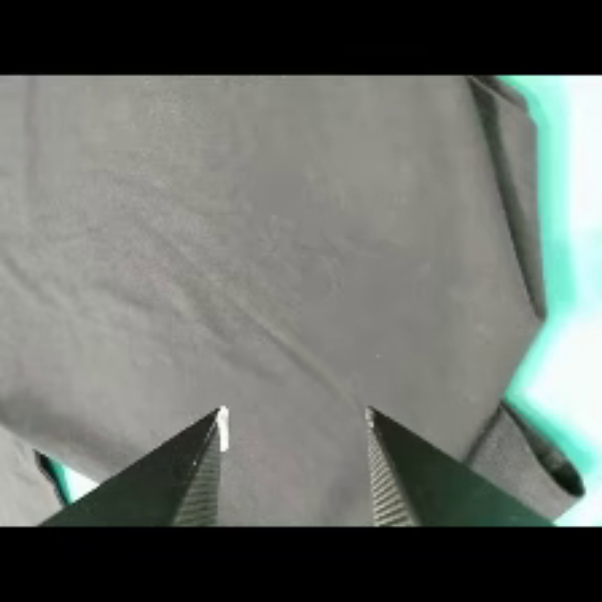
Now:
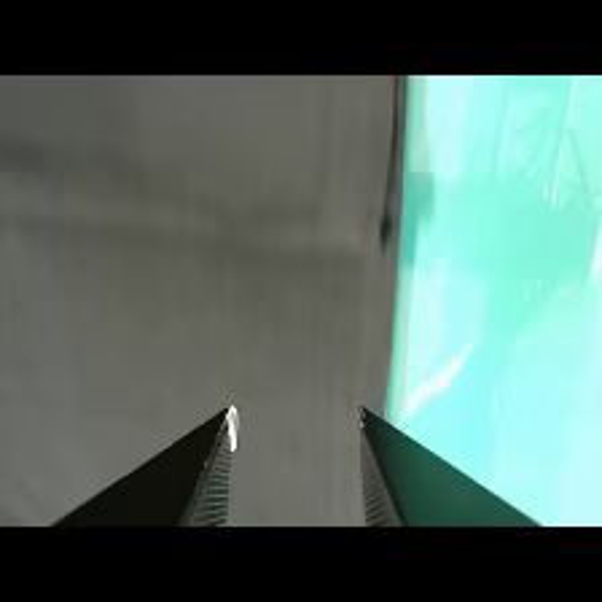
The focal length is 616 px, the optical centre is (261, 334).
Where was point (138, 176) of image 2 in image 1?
[308, 100]
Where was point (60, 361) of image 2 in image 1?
[235, 298]
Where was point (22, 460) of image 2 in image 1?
[198, 407]
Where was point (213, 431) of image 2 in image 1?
on the gripper
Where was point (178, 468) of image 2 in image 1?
on the gripper
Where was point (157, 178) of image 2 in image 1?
[325, 99]
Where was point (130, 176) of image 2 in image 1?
[301, 101]
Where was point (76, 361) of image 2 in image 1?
[249, 296]
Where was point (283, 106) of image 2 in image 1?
out of view
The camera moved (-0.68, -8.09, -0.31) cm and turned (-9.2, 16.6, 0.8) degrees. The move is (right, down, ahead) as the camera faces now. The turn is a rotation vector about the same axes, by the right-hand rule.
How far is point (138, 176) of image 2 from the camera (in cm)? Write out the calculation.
Same point in image 1: (308, 100)
Lens distortion: small
With the camera's turn undone = (308, 100) rotated by (9.2, -16.6, -0.8) degrees = (119, -28)
Parallax in y = -28 - 176 = -204 px
Pixels from centre = -28 - 334 = -362 px
Depth = (focal length * move down - pixels from centre * move ahead) / parallax = (616 * (-8.09) - (-362) * (-0.31)) / (-204) = (-4983.44 - 112.22) / (-204) = -5095.66 / (-204) = 25.0 cm
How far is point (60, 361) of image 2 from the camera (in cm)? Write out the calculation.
Same point in image 1: (235, 298)
Lens distortion: small
With the camera's turn undone = (235, 298) rotated by (9.2, -16.6, -0.8) degrees = (44, 193)
Parallax in y = 193 - 361 = -168 px
Pixels from centre = 193 - 334 = -141 px
Depth = (focal length * move down - pixels from centre * move ahead) / parallax = (616 * (-8.09) - (-141) * (-0.31)) / (-168) = (-4983.44 - 43.71) / (-168) = -5027.15 / (-168) = 29.9 cm
